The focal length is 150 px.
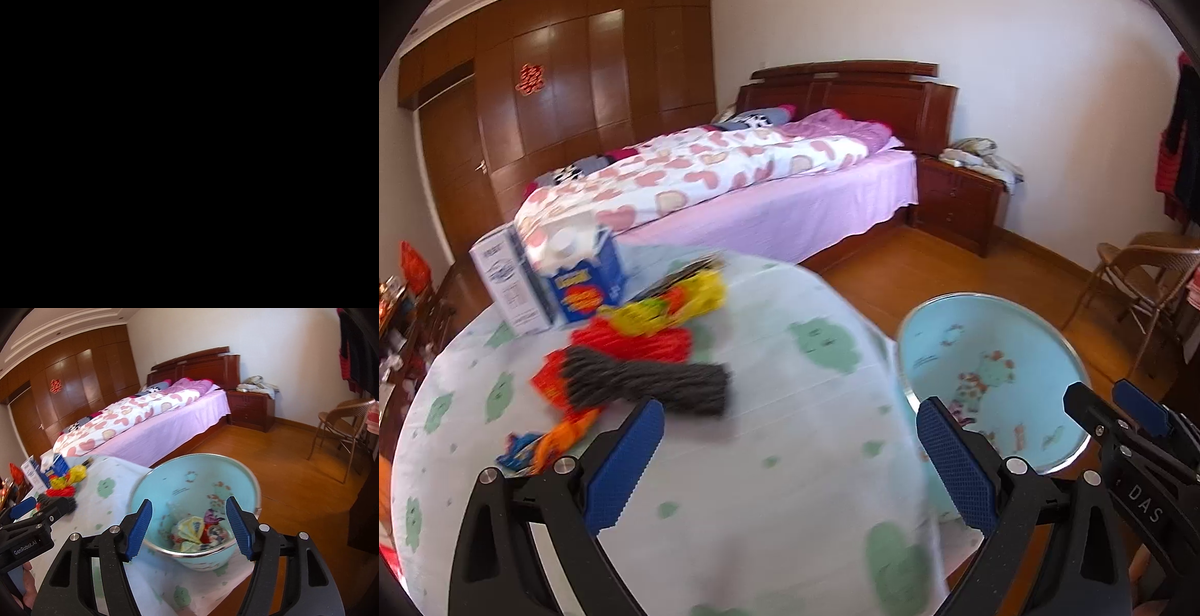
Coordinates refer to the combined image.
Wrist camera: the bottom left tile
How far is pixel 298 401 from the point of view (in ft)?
4.373

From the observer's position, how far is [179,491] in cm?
35.9

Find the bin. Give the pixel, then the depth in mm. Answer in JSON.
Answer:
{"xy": [197, 481], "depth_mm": 354}

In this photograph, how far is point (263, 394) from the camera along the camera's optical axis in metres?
1.319

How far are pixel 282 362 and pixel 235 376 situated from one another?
67.4cm

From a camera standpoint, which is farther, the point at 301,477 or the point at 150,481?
the point at 301,477

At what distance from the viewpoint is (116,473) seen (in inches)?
11.56

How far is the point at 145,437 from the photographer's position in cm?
107.1

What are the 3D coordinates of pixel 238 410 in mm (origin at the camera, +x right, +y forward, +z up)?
(637, 1656, 664)

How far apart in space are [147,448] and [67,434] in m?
0.902

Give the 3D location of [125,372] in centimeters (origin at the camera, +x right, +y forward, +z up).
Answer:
(-158.1, 292.2, 231.4)

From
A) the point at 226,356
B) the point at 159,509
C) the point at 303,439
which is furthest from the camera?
the point at 226,356

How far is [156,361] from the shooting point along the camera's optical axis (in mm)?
2567

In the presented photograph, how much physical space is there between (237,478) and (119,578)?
26.9 cm

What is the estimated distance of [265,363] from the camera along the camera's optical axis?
52.51 inches

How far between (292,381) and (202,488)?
185.9 centimetres

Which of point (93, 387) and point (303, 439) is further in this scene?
point (93, 387)

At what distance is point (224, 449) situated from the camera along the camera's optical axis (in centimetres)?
143.3
